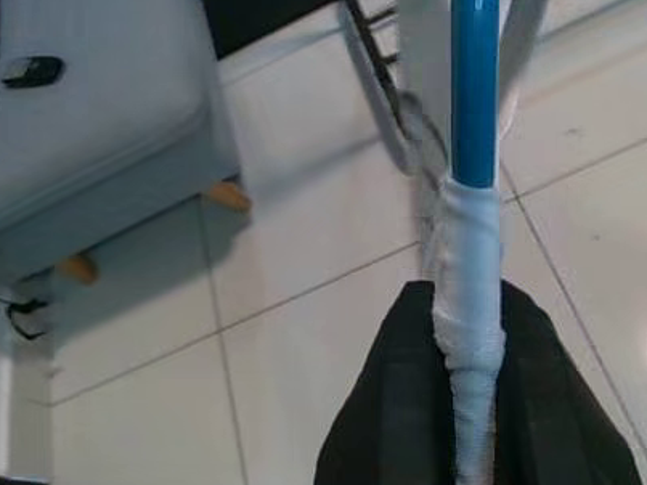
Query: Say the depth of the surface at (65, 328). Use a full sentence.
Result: From the look of it, the surface at (65, 328) is 49.5 inches from the camera.
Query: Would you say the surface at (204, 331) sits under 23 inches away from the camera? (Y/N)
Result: N
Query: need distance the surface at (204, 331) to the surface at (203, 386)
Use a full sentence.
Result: In the real scene, the surface at (204, 331) and the surface at (203, 386) are separated by 3.7 inches, point to point.
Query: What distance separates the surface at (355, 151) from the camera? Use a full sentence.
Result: Looking through the camera, the surface at (355, 151) is about 46.3 inches away.
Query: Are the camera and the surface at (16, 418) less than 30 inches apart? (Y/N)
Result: N
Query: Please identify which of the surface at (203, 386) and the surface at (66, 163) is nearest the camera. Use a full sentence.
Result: Between the surface at (203, 386) and the surface at (66, 163), the one more in the foreground is the surface at (66, 163).
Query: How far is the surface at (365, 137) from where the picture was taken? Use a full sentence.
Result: The camera sees the surface at (365, 137) at a depth of 46.5 inches.
